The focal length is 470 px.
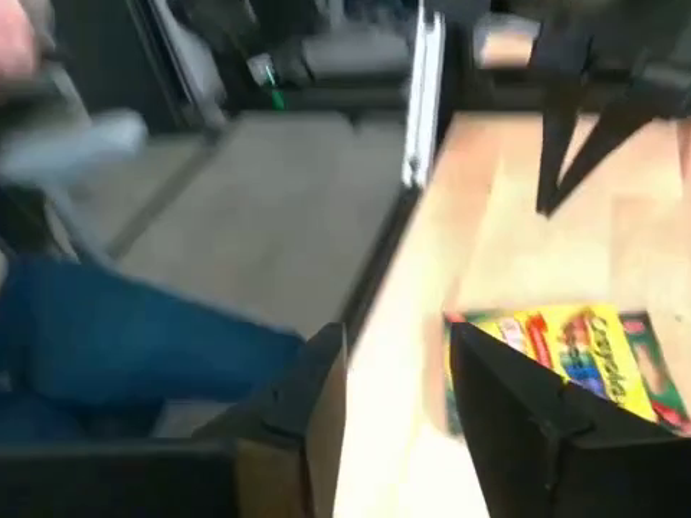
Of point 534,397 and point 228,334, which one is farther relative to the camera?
point 228,334

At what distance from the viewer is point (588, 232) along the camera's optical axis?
1.026ft

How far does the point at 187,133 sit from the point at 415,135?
7.631 feet

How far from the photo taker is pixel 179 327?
0.680m

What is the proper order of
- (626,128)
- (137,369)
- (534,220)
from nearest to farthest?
(626,128) < (534,220) < (137,369)

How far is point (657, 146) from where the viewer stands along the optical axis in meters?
0.356

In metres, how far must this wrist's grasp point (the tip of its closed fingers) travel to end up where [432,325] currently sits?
0.188

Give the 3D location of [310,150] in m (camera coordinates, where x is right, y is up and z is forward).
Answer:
(-0.152, 0.476, 2.054)

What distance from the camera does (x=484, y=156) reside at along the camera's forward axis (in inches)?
15.64

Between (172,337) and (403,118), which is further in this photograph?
(172,337)

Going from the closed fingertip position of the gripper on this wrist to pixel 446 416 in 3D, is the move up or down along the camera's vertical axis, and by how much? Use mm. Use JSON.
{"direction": "down", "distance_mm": 66}

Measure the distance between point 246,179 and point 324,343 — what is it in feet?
6.548

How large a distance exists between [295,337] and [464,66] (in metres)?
0.486

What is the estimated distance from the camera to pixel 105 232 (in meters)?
1.986

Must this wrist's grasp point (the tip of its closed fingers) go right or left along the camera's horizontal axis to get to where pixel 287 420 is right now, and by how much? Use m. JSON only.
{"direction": "left", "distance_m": 0.022}

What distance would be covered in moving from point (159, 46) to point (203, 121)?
408 millimetres

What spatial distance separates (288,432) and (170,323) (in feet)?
2.202

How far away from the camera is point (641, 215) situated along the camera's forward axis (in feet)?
1.023

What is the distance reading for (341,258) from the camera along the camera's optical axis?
1.522 metres

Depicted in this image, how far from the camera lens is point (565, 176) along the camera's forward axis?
23.1cm

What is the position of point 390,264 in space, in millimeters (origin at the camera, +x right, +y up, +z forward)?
(33, -4, 336)

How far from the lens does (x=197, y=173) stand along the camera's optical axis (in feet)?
7.038

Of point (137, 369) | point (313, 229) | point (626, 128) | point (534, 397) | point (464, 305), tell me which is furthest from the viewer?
point (313, 229)

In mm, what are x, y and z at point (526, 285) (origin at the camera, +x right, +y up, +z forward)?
(116, -17, 295)

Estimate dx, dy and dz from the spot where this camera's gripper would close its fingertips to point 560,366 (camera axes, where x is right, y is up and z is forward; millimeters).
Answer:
(99, -38, 133)

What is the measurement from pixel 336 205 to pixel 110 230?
3.252 ft

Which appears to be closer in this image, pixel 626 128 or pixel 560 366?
pixel 626 128
